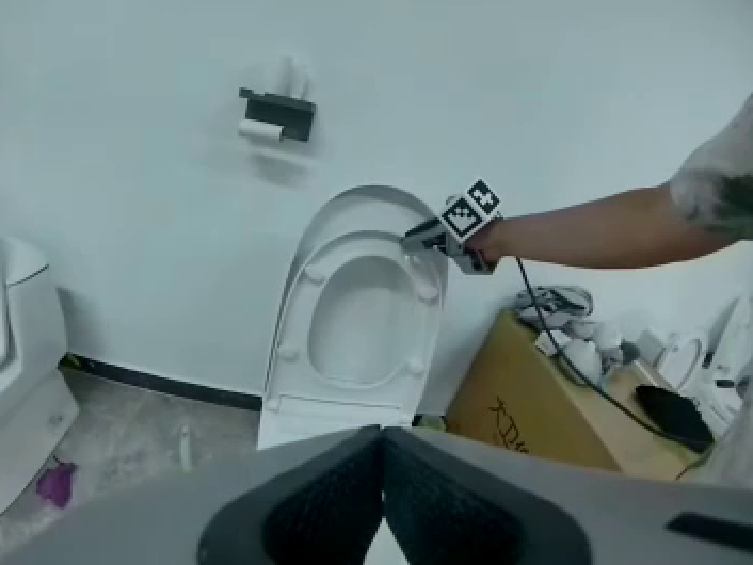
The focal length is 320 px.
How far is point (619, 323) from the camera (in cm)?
119.3
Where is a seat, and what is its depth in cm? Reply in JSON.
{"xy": [314, 333], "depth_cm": 76.0}
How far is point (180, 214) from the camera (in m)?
0.86
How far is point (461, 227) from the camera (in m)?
0.52
